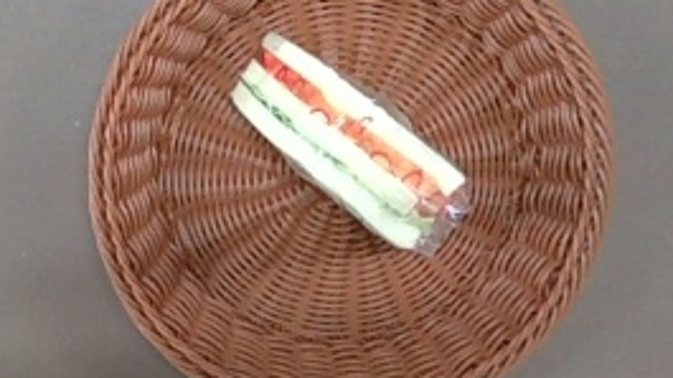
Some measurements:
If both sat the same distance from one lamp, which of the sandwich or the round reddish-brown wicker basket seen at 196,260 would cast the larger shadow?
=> the round reddish-brown wicker basket
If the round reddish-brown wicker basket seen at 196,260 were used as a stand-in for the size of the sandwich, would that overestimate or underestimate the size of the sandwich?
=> overestimate
